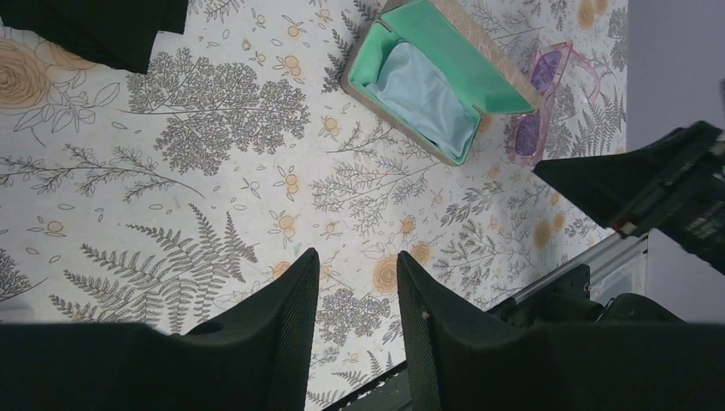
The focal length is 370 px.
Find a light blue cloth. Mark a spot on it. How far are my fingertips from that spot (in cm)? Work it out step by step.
Where the fingertips would meet: pixel (359, 255), depth ≈ 14.9 cm
Light blue cloth: pixel (414, 90), depth ≈ 34.8 cm
Ahead = object depth − fingertip depth = 34.8 − 14.9 = 19.9 cm
Right of the fingertips ≈ 4.9 cm
Down from the fingertips ≈ -13.1 cm
Total distance = √(ahead² + right² + down²) = √(19.9² + 4.9² + (-13.1)²) = 24.3 cm
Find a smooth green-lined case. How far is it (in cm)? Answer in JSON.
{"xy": [431, 23], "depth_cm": 28.6}
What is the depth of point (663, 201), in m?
0.281
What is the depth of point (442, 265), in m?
0.422
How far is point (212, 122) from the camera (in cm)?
27.5
